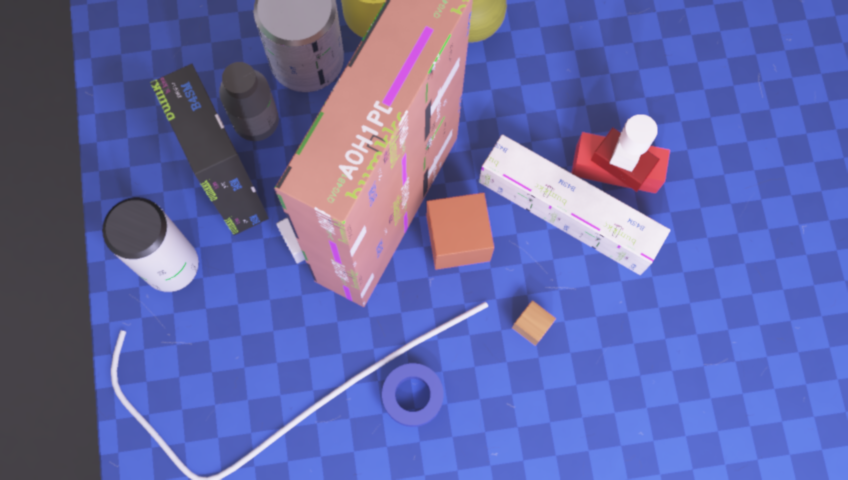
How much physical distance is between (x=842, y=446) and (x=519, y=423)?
0.293m

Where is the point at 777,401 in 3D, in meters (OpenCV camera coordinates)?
(0.323, 0.148, 0.935)

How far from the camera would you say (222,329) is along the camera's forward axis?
3.107ft

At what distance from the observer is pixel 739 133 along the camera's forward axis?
3.288 ft

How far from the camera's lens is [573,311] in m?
0.955

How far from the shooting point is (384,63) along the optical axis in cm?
70.7

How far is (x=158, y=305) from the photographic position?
0.952 meters

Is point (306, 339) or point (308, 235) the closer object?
point (308, 235)

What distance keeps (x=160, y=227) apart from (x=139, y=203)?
2.8cm

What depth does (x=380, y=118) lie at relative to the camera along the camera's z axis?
2.285 ft

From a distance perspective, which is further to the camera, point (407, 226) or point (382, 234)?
point (407, 226)

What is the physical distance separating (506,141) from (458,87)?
10.7 cm

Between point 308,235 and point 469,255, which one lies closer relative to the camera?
point 308,235

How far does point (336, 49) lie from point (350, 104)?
10.96 inches

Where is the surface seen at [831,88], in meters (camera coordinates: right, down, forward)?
(0.405, -0.151, 1.015)

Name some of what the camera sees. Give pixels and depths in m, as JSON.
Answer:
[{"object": "box", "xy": [573, 205], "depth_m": 0.930}]

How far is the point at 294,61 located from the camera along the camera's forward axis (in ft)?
3.072

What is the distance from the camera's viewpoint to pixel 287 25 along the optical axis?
2.975 ft
